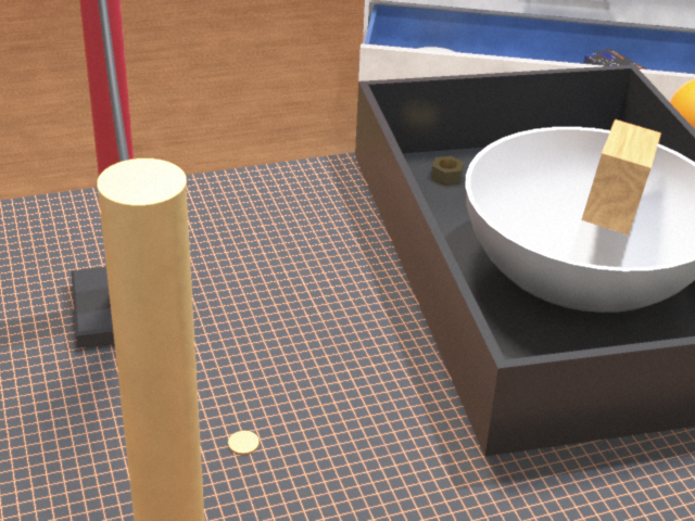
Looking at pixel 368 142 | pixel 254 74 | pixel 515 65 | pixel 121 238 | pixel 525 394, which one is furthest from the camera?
pixel 254 74

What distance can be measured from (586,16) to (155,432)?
1874 millimetres

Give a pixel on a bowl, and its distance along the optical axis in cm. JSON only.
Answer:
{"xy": [550, 207], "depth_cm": 92.2}

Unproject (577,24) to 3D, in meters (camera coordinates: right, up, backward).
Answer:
(0.456, 0.469, -2.224)

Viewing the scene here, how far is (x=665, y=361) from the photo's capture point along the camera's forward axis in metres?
0.704

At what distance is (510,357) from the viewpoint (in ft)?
2.606

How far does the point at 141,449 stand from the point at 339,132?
1.893 meters

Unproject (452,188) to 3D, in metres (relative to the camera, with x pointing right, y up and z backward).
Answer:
(0.091, 0.063, -0.975)

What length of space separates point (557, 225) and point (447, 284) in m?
0.192

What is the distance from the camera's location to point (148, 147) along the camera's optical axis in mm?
2234

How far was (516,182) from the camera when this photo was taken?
35.93 inches

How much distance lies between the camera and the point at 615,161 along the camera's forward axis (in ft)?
2.699

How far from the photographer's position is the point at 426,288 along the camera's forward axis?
0.820 metres

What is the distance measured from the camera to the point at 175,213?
15.32 inches

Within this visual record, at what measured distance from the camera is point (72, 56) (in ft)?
8.332

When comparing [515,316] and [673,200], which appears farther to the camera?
[673,200]

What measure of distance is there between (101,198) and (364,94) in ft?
1.942

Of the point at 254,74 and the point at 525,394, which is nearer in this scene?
the point at 525,394

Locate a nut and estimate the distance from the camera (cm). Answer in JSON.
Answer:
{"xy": [446, 170], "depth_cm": 97.2}

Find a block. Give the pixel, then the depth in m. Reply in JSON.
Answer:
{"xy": [621, 177], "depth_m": 0.826}

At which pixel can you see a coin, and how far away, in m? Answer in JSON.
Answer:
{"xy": [243, 443], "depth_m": 0.719}
